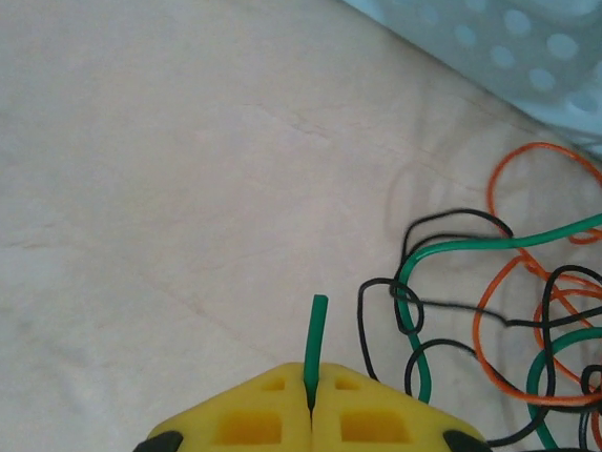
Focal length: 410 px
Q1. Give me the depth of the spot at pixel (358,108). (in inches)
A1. 6.5 inches.

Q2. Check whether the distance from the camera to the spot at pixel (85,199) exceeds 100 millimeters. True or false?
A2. True.

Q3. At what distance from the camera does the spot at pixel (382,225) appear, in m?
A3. 0.149 meters.

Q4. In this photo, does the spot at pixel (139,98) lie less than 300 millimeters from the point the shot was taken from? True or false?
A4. True.

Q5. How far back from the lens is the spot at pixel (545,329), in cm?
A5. 12.7 centimeters.

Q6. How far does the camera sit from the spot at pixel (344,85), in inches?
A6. 6.6 inches.

